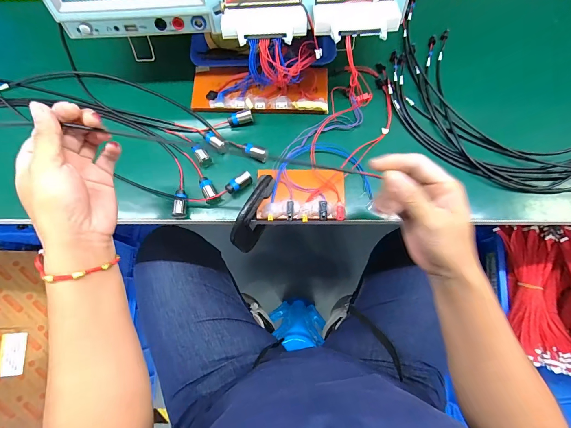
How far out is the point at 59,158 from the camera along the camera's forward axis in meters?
0.265

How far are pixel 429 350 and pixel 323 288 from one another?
0.600 meters

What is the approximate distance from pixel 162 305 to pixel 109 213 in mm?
288

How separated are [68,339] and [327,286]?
0.905m

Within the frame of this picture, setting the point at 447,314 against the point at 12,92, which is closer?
the point at 447,314

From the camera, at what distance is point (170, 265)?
0.551 meters

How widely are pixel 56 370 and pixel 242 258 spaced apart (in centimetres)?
77.9

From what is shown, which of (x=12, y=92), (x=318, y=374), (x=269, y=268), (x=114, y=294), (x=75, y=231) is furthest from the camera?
(x=269, y=268)

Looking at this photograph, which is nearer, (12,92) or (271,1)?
(271,1)

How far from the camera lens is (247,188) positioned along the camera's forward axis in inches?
17.05

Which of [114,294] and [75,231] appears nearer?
[75,231]

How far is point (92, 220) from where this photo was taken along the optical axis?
0.912 feet

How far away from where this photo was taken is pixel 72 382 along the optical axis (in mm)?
272

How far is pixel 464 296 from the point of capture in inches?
12.09

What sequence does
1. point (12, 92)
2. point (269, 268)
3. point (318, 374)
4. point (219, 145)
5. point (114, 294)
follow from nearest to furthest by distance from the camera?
point (114, 294), point (318, 374), point (219, 145), point (12, 92), point (269, 268)

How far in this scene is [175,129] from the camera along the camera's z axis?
451mm

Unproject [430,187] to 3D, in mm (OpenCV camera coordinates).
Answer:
(139, -25, 291)

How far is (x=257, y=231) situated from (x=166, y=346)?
249mm

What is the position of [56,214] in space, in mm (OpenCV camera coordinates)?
(-193, 0, 257)

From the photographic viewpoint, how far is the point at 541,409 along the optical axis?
305 mm

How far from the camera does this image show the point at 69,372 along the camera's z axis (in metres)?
0.272

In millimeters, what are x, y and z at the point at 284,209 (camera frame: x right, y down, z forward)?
(-1, -6, 399)

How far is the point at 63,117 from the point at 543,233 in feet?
2.407
